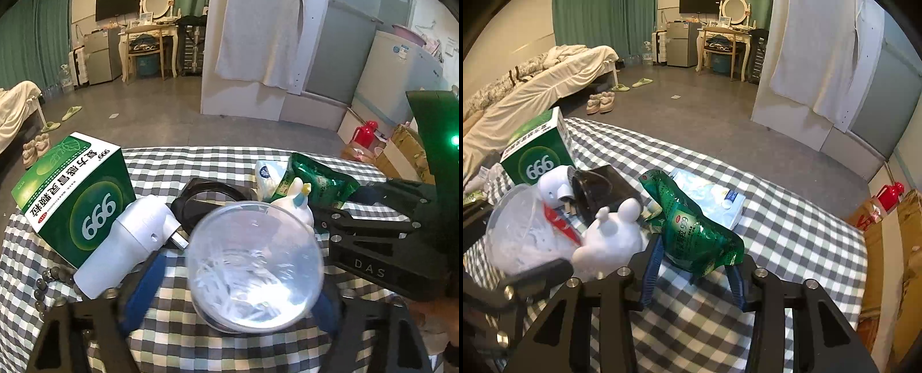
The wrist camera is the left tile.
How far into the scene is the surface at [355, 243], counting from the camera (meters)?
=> I'd estimate 0.093m.
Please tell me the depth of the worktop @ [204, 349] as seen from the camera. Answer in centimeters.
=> Roughly 10.3cm from the viewpoint.
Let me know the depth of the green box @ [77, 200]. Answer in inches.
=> 4.0in or so.
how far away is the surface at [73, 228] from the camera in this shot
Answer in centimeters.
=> Maybe 10.2cm.
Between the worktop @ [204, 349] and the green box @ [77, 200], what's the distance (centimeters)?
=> 13.7cm
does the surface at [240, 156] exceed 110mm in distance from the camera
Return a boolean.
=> true
